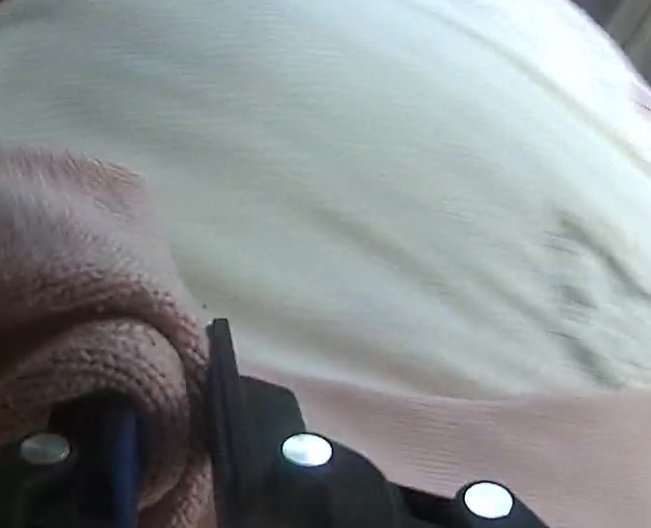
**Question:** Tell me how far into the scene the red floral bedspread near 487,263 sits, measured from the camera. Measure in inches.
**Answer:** red floral bedspread not visible

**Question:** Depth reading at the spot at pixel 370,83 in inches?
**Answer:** 15.1

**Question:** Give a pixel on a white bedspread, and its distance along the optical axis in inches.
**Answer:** 365,142, 13.3 inches

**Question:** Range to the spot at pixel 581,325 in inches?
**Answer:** 13.2

